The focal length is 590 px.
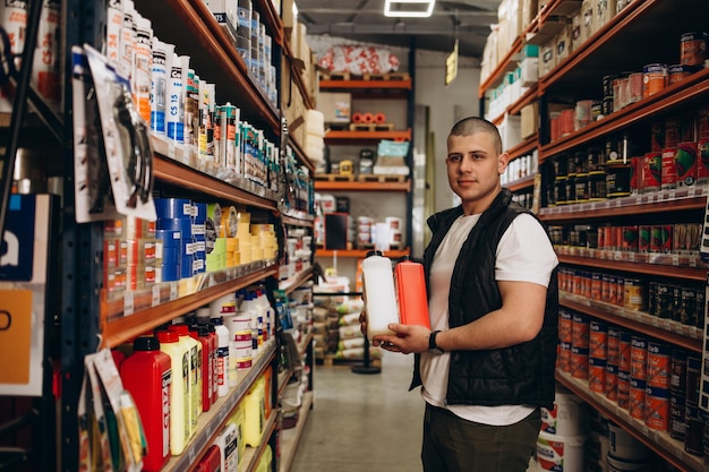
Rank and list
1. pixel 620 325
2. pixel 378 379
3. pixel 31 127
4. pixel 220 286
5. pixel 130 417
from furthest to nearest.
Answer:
pixel 378 379 → pixel 620 325 → pixel 220 286 → pixel 31 127 → pixel 130 417

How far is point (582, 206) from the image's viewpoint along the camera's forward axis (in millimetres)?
3527

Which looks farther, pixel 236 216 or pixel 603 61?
pixel 603 61

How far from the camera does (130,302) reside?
128 centimetres

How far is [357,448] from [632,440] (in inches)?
77.5

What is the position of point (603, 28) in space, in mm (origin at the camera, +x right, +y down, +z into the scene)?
(1280, -1067, 3051)

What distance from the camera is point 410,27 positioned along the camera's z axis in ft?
29.1

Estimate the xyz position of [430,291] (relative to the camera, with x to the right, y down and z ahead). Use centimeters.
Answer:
(30, 22, 234)

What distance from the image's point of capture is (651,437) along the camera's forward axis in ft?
8.62

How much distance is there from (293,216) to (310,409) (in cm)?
211

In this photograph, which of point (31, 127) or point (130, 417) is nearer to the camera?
point (130, 417)

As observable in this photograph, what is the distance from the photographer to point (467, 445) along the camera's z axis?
83.4 inches

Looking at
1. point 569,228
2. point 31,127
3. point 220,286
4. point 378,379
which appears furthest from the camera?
point 378,379

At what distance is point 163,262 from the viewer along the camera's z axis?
160 cm

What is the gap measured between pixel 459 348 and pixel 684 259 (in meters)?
1.10

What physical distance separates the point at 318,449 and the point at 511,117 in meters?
3.23

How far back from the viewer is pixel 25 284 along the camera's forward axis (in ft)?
3.64

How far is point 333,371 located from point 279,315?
3641mm

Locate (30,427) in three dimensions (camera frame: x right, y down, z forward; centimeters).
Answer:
(-68, 40, 125)

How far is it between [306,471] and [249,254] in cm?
198

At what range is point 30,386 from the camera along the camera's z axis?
1115 mm

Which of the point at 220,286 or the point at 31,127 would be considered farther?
the point at 220,286

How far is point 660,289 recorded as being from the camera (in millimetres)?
2695
